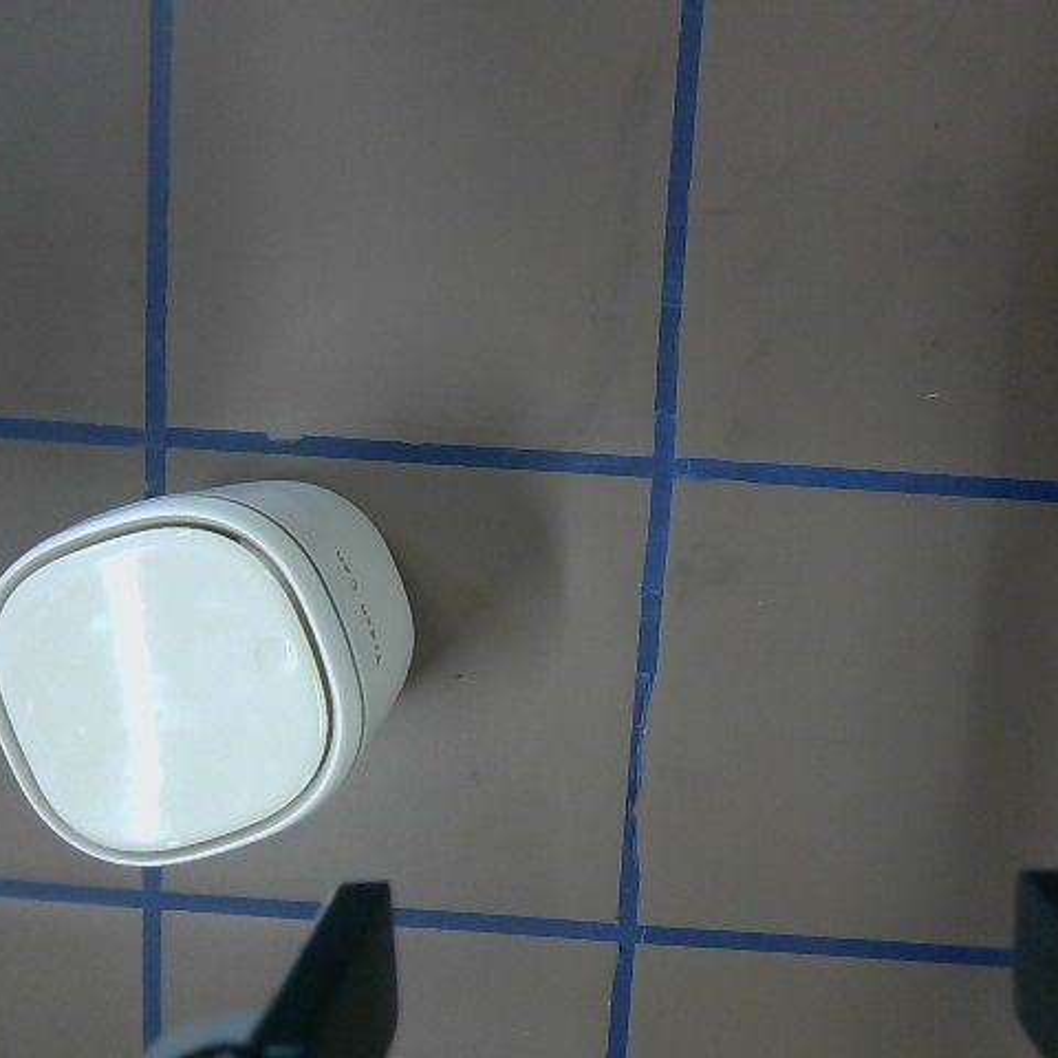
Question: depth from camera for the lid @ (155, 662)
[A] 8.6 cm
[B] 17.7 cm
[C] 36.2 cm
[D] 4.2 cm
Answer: [C]

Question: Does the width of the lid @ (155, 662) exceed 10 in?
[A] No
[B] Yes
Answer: [A]

